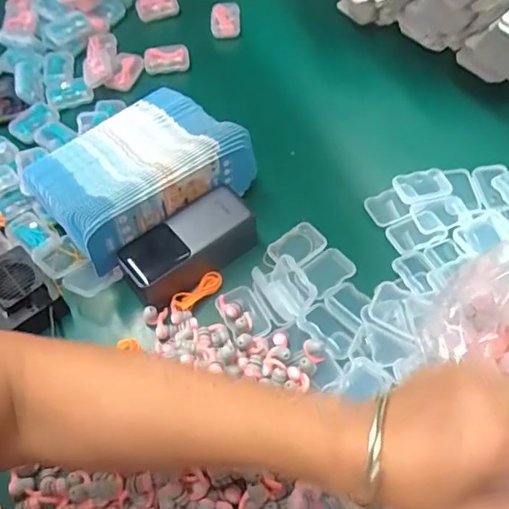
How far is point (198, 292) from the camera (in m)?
0.507
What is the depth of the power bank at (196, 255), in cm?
51.1
